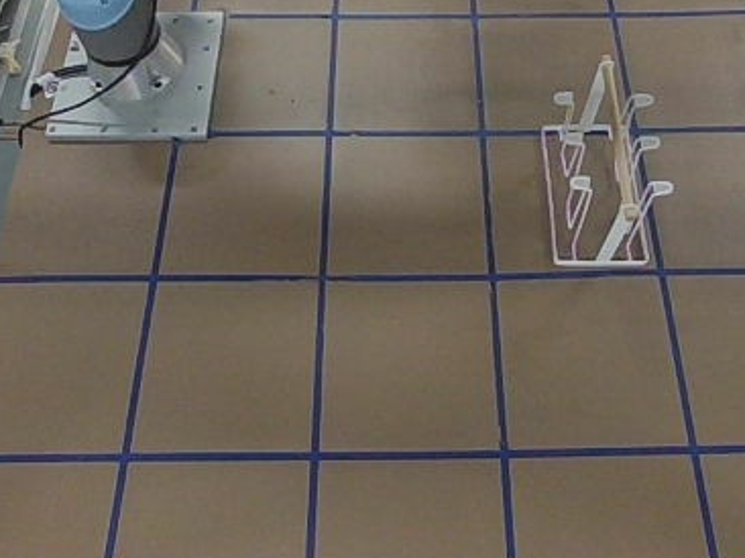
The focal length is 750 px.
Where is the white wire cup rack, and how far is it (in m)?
(597, 204), 1.116 m
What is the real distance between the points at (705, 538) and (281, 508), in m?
0.509
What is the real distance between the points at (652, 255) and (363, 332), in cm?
42.5
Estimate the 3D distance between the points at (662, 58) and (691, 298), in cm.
42.3
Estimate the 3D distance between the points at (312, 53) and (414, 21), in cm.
18.6
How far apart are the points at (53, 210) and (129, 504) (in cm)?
44.0
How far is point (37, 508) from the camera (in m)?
0.917
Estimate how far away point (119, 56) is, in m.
1.099
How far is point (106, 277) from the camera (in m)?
1.064
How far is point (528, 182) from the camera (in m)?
1.141
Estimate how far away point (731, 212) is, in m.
1.109
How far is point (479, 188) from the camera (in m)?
1.134
